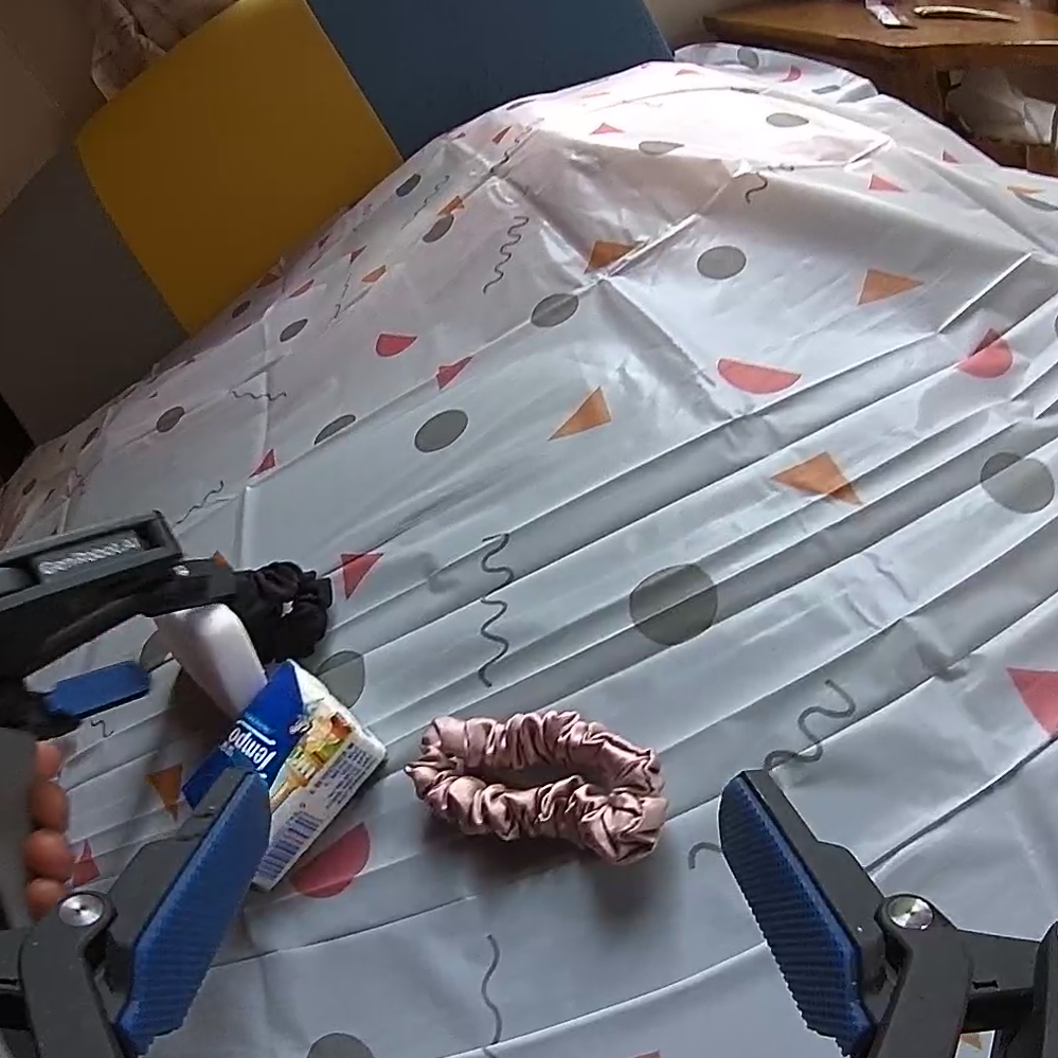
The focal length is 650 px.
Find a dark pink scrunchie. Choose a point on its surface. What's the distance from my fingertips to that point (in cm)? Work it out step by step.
Where the fingertips would meet: pixel (498, 775), depth ≈ 12.9 cm
Dark pink scrunchie: pixel (612, 805), depth ≈ 16.9 cm
Ahead = object depth - fingertip depth = 16.9 - 12.9 = 4.0 cm
Right of the fingertips ≈ 3.1 cm
Down from the fingertips ≈ 2.1 cm
Straight-line distance = √(ahead² + right² + down²) = √(4.0² + 3.1² + 2.1²) = 5.5 cm
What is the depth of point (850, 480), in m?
0.208
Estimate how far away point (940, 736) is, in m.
0.152
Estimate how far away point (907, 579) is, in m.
0.180
